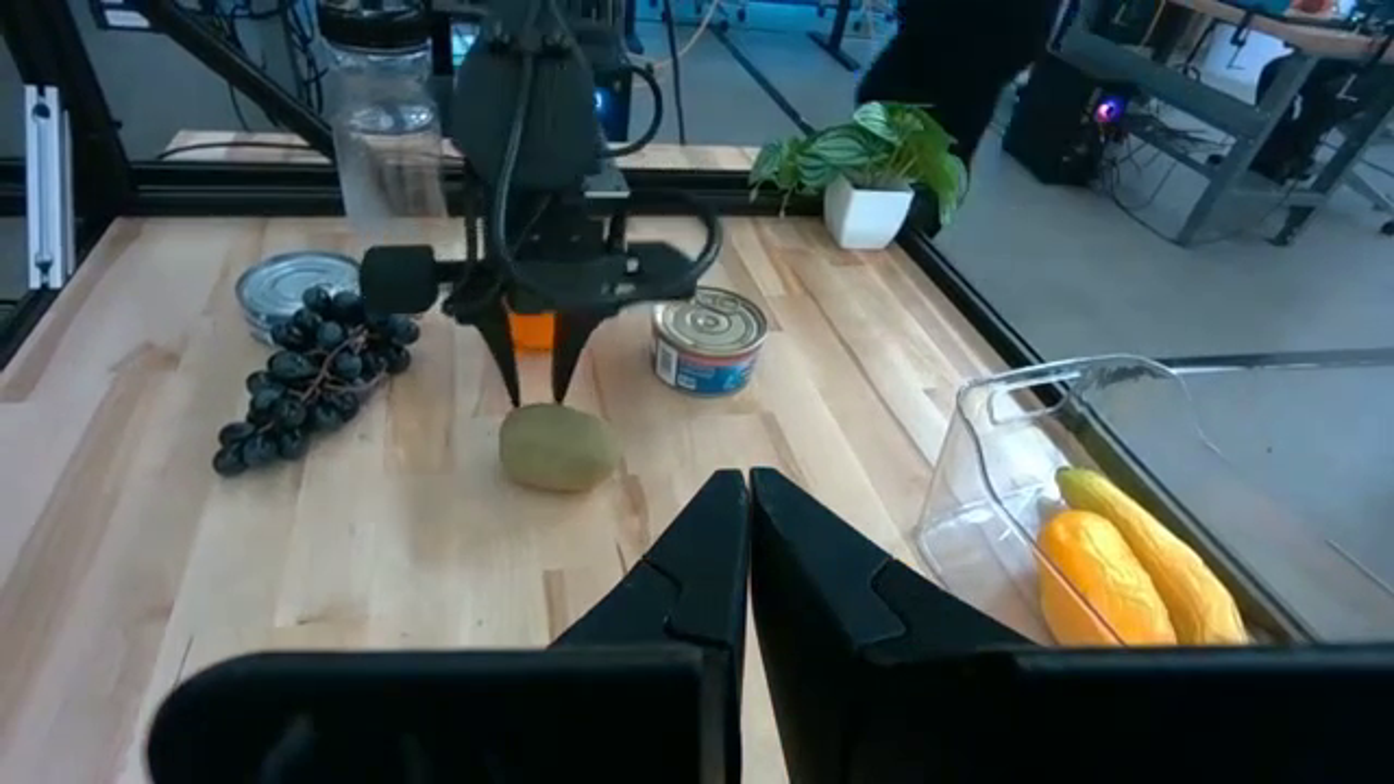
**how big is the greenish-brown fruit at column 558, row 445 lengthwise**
7.2 cm

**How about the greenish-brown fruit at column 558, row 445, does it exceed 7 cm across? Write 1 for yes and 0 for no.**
0

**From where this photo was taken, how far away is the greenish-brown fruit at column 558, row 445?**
42.4 cm

